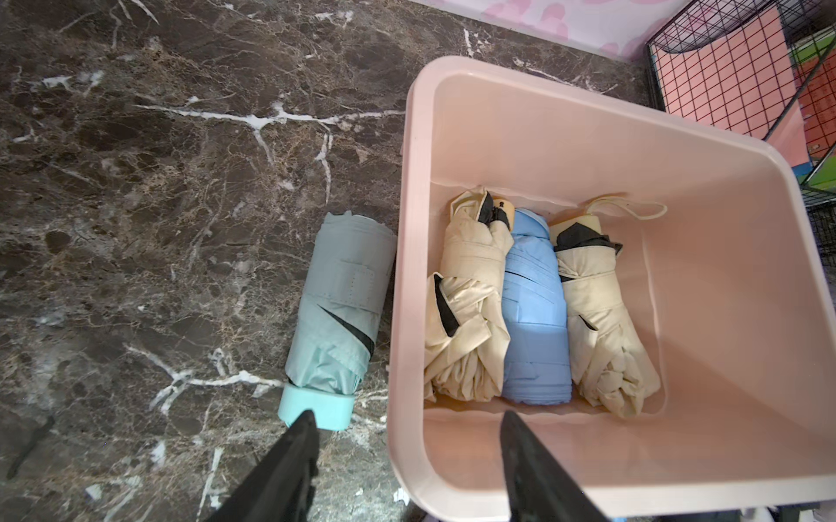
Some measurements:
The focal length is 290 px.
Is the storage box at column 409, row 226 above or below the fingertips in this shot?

above

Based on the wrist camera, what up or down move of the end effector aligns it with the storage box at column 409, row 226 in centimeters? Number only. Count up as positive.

3.9

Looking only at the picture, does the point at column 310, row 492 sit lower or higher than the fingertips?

lower

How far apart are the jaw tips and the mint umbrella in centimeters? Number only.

14.1

